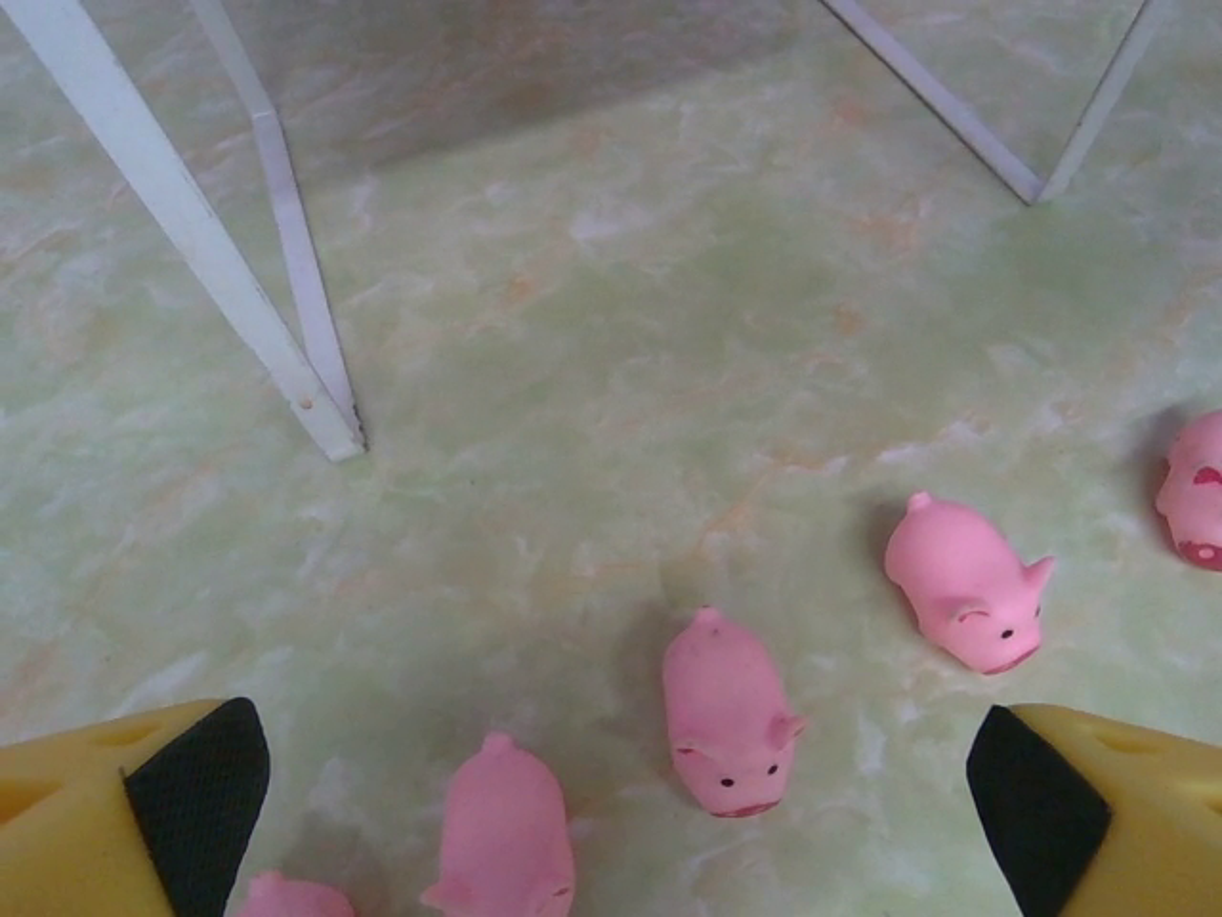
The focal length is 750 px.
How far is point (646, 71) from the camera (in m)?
0.353
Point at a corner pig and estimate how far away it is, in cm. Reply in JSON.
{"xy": [506, 854], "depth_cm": 16.7}
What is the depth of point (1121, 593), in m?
0.215
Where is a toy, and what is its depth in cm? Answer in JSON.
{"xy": [974, 597], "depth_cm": 19.1}
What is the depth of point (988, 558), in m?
0.196
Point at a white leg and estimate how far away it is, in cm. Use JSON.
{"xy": [62, 33], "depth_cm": 12.9}
